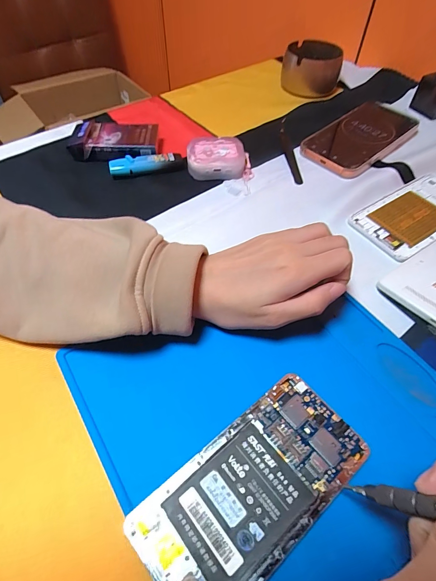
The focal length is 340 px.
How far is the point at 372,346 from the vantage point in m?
0.266

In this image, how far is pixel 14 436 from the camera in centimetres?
22.5

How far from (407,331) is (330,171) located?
8.27 inches

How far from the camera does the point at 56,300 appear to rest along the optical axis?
0.245m

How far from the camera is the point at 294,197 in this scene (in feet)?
1.235

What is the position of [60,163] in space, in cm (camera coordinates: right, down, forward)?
(-18.8, -15.1, 40.3)

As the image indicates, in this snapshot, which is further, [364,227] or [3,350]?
[364,227]

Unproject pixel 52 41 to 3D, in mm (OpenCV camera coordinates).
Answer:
(-494, -743, 1011)

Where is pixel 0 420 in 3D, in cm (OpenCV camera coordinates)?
(-15.0, 9.0, 23.3)

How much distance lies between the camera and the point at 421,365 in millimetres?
257

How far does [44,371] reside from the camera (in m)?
0.252

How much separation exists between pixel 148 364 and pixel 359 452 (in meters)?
0.155

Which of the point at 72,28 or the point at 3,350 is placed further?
the point at 72,28

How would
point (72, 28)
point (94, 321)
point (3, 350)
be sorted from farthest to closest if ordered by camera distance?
point (72, 28) → point (3, 350) → point (94, 321)

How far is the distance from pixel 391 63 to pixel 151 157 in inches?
18.17

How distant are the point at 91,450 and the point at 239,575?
0.111m

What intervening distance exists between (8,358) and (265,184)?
305mm

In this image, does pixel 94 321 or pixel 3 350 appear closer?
pixel 94 321

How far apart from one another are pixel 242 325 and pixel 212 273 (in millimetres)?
45

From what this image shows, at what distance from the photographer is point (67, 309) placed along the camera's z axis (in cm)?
24.3

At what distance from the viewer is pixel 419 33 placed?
49.8 cm

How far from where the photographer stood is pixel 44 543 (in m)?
0.189

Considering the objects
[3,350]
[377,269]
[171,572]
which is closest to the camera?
[171,572]
